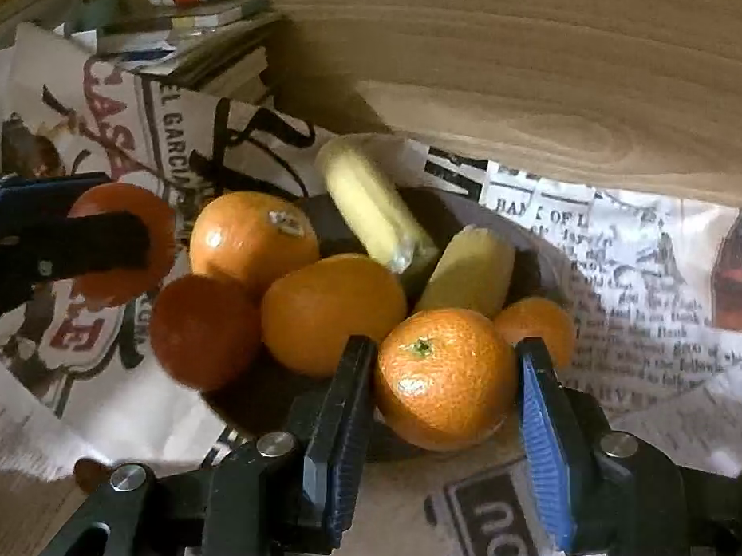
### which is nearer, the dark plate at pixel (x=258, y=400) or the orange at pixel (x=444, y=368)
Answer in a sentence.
That's the orange.

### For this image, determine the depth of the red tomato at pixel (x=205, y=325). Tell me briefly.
Roughly 17.5 cm from the viewpoint.

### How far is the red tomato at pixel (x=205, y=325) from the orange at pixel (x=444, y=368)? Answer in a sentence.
It's about 11.8 cm.

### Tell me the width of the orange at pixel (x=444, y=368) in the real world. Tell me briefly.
About 3.1 cm across.

